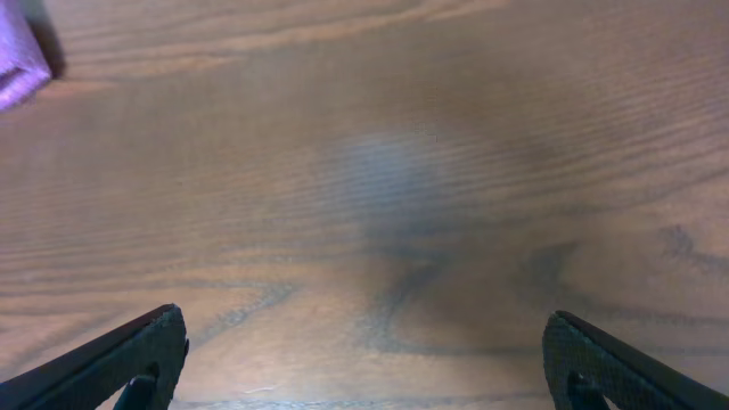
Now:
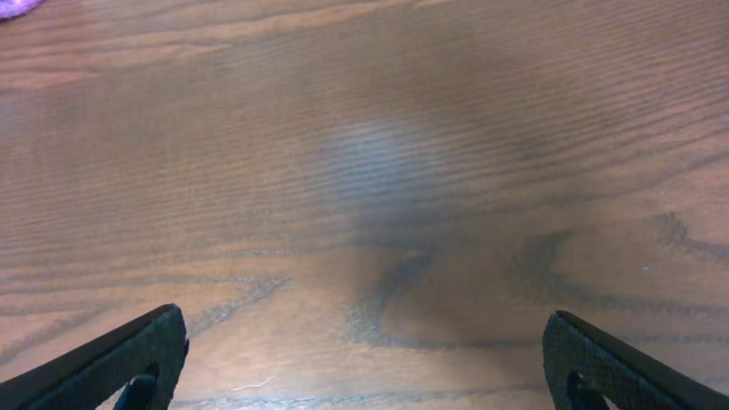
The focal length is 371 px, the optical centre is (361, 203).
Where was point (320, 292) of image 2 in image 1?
[332, 298]
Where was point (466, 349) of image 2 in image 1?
[474, 356]
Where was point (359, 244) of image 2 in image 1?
[370, 252]
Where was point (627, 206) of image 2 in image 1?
[633, 219]
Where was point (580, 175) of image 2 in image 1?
[587, 188]
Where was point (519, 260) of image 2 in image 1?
[527, 270]
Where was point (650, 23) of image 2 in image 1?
[658, 38]
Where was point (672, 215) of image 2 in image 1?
[678, 228]
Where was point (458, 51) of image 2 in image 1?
[468, 65]
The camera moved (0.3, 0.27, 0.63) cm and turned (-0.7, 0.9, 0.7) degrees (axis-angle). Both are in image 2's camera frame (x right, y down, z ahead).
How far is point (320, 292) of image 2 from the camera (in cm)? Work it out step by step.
Match in image 1: (332, 298)
Lens distortion: small
With the camera's turn undone = (332, 298) rotated by (0.7, -0.9, -0.7) degrees = (327, 294)
Parallax in x = 327 - 320 = 7 px, too small to triangulate
Depth: about 20.6 cm
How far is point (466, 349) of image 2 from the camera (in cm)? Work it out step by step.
Match in image 1: (474, 356)
Lens distortion: small
With the camera's turn undone = (474, 356) rotated by (0.7, -0.9, -0.7) degrees = (469, 349)
Parallax in x = 469 - 466 = 3 px, too small to triangulate
Depth: about 18.7 cm
